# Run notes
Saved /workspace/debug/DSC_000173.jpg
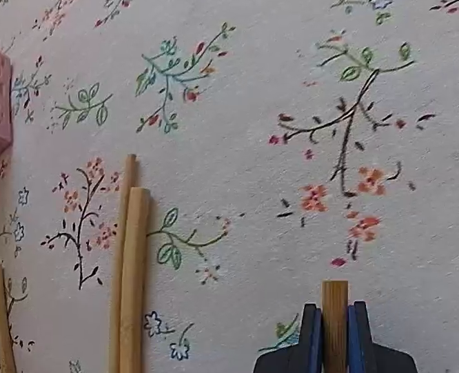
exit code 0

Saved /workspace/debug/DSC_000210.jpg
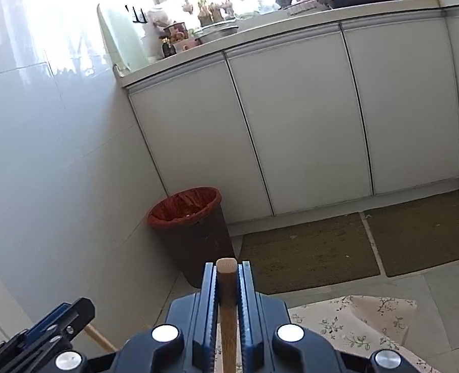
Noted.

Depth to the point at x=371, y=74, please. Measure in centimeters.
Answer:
91.9
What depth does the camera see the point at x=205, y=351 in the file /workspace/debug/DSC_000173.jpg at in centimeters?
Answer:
14.6
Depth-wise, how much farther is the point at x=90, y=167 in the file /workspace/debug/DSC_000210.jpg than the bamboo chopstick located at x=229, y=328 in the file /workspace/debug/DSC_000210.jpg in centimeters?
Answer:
72.0
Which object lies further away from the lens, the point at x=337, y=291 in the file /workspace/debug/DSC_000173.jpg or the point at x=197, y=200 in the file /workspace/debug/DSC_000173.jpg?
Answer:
point at x=197, y=200 in the file /workspace/debug/DSC_000173.jpg
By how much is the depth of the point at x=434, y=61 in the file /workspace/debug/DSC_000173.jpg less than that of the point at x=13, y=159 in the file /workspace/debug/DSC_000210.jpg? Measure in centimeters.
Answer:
44.8
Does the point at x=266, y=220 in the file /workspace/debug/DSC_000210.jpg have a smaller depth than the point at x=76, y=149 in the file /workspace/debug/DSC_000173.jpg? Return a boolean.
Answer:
False
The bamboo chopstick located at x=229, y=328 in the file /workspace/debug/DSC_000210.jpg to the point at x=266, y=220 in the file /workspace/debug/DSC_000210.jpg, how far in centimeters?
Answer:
113.9
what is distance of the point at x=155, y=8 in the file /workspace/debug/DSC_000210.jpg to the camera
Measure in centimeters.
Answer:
141.6
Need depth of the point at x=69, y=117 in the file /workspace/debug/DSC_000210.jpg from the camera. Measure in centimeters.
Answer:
78.6
